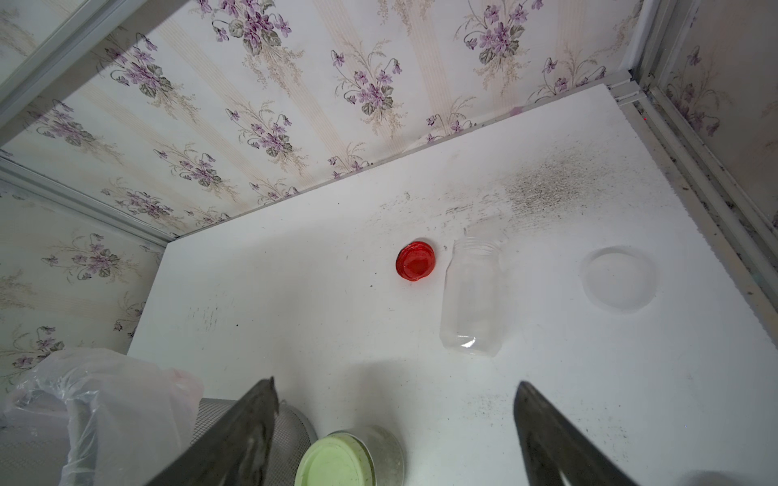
Pushing the pale green lid at (336, 463) to the red lid at (414, 264) moves it, in depth from the camera, farther
The answer for where the red lid at (414, 264) is vertically in the image relative to the pale green lid at (336, 463) is up.
